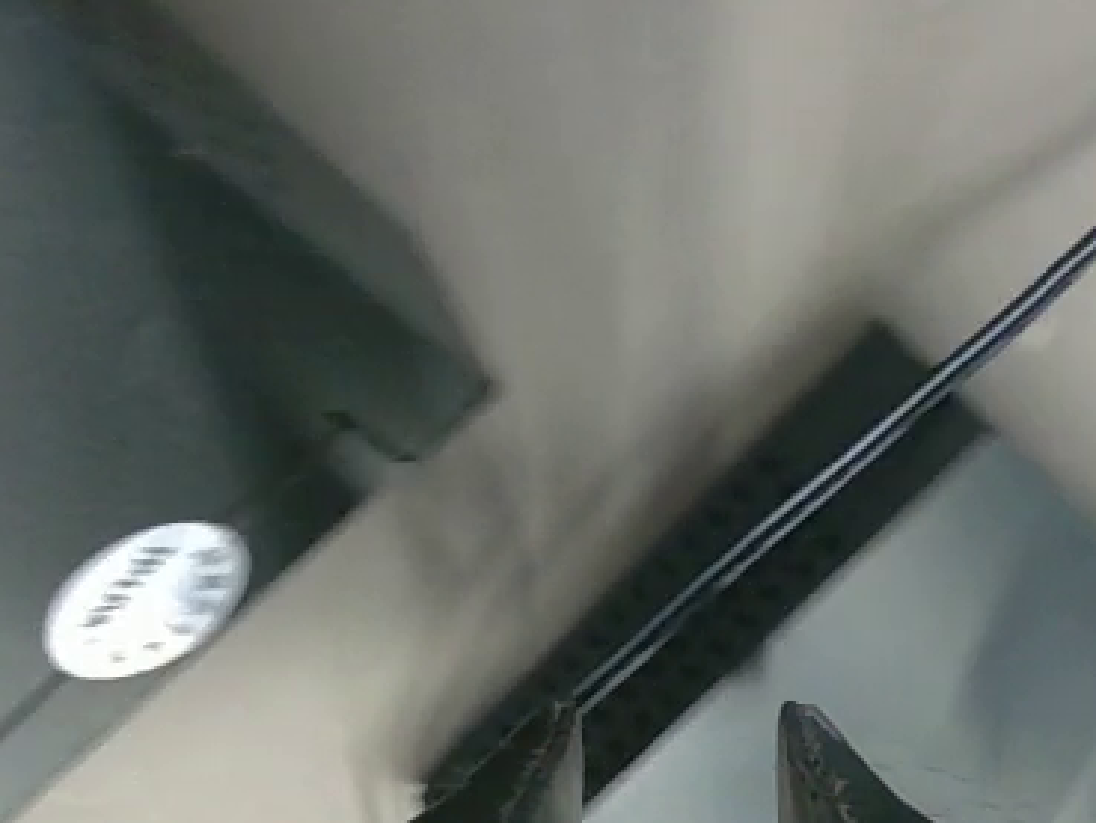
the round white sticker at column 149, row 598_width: 1.9 cm
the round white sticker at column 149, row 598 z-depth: 10.1 cm
